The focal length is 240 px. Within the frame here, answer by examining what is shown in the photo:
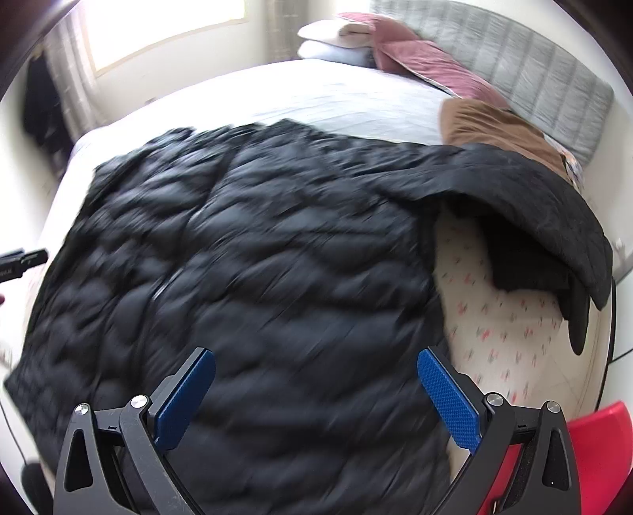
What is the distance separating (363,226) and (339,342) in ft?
0.373

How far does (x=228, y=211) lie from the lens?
27.1 centimetres

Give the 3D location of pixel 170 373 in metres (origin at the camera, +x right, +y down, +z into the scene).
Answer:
(-0.121, 0.082, 0.168)

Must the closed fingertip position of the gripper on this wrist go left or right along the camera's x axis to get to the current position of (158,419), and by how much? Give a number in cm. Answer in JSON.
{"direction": "left", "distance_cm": 5.1}

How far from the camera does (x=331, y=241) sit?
8.87 inches

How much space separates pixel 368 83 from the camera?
0.715 m

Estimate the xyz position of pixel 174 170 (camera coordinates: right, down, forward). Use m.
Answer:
(-0.234, -0.179, 0.334)

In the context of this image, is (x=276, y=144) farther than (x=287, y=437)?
Yes

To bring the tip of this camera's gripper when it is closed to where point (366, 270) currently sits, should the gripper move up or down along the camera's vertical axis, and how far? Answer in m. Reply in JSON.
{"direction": "up", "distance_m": 0.041}

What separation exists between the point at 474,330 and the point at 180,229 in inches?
14.03

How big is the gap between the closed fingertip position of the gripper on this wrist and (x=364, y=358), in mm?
59

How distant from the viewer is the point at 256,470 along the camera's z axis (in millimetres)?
127

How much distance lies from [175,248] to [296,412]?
0.218 meters

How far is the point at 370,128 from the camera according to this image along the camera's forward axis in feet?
1.424

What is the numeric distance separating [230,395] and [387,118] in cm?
61.5

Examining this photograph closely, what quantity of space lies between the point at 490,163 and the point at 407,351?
0.228 meters

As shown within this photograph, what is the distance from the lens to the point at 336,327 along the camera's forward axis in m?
0.185

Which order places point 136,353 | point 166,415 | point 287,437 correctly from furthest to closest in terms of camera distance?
point 136,353 → point 287,437 → point 166,415

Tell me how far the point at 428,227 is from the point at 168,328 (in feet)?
0.883

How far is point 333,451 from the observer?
0.138m

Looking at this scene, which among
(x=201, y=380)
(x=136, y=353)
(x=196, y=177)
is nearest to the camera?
(x=201, y=380)

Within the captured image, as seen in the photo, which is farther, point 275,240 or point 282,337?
point 275,240

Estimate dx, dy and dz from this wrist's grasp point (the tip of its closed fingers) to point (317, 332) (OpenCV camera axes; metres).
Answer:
(0.002, 0.007, 0.054)

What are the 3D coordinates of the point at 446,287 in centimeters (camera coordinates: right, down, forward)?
(14.8, 1.2, 24.4)

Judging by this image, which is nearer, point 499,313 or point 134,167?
point 499,313

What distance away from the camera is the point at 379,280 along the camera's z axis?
199 millimetres

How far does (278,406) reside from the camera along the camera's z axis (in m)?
0.154
